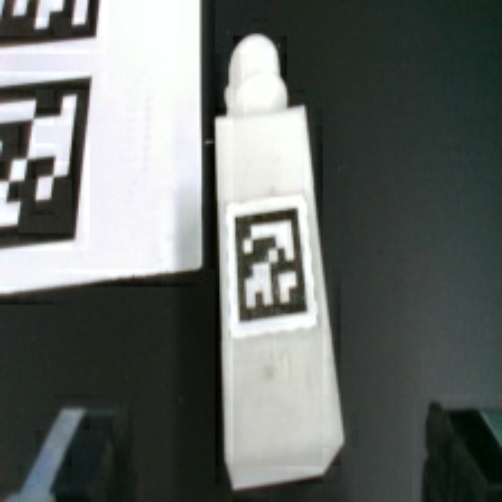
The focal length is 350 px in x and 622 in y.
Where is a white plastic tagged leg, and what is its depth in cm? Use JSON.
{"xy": [283, 417], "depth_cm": 9.3}
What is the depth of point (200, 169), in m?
0.150
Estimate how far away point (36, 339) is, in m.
0.129
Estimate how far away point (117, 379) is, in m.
0.125
